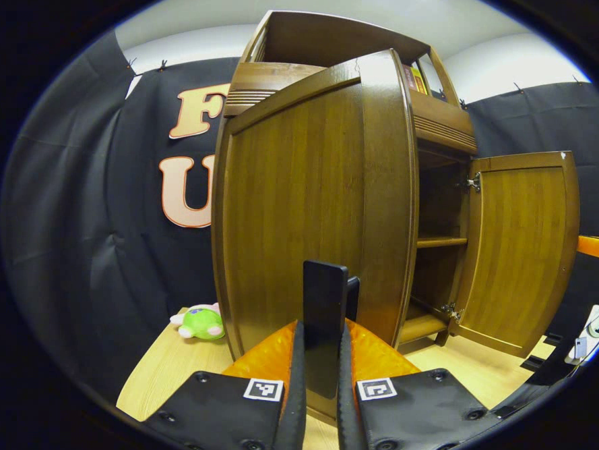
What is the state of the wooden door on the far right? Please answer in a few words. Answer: It is open.
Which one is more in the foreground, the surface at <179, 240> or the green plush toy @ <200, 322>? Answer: The green plush toy @ <200, 322>.
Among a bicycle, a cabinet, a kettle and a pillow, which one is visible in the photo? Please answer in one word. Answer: Cabinet
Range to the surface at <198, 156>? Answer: About 79.3 cm.
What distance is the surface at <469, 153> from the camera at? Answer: About 36.7 cm.
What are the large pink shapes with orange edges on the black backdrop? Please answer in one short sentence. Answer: They are the letters F and U.
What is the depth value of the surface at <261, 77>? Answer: About 29.7 cm.
